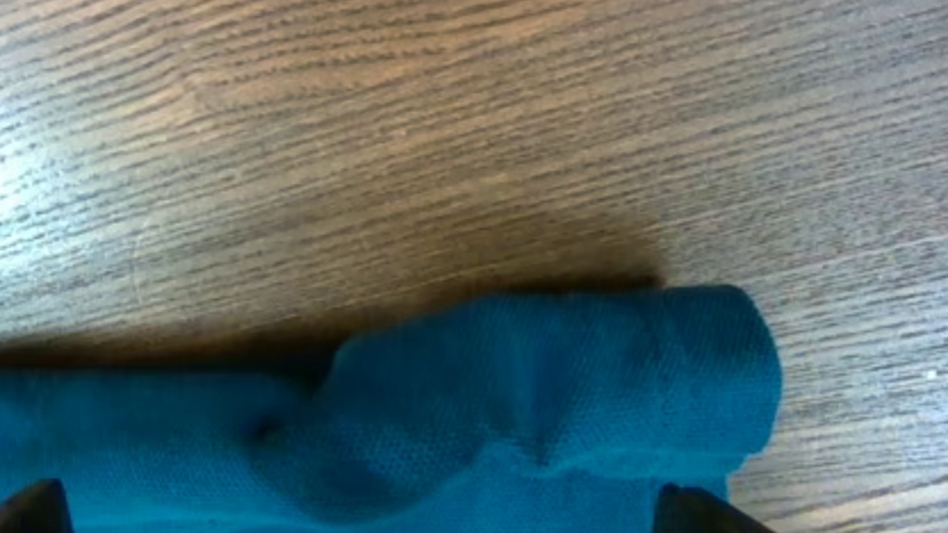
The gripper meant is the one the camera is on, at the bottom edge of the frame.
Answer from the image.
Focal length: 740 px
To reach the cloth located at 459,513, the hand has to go right.
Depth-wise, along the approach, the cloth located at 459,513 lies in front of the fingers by 5.1 cm.
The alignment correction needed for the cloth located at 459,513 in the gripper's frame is 1.7 cm to the right and 4.9 cm down.
